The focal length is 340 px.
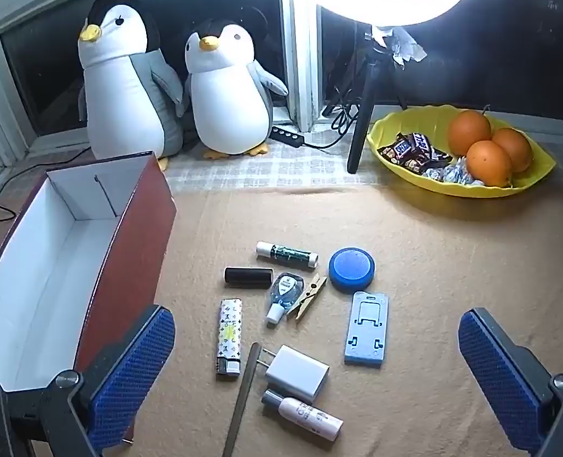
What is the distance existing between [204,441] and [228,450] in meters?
0.02

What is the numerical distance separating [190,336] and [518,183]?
488 millimetres

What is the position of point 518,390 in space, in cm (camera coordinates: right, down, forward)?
(5.8, 4.2, 6.2)

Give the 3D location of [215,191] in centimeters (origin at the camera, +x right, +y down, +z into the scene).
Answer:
(-9.6, -5.3, 48.2)

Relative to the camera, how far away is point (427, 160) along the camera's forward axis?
17.66 inches

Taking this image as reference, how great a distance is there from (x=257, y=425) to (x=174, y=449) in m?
0.08

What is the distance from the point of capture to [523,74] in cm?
47.8

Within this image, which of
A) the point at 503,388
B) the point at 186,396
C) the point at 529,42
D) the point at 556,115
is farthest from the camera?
the point at 556,115

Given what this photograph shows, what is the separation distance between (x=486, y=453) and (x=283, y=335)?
0.23m

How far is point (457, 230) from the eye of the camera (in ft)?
1.28

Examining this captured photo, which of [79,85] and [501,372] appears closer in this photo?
[501,372]

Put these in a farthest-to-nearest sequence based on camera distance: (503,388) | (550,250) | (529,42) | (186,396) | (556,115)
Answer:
(556,115), (529,42), (550,250), (186,396), (503,388)

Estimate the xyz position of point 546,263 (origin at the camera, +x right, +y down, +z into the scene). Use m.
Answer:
(0.334, 0.050, 0.332)

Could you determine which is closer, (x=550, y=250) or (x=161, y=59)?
(x=550, y=250)

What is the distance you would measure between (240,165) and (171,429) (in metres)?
0.39

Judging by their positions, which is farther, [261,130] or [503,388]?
[261,130]

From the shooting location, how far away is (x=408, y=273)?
1.174 ft

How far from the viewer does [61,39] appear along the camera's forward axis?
494 mm

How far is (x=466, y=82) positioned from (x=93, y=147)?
690 millimetres

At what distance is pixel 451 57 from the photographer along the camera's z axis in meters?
0.49

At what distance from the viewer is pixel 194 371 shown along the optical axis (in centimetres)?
30.5

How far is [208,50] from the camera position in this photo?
0.42m

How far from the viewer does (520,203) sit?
1.330 feet
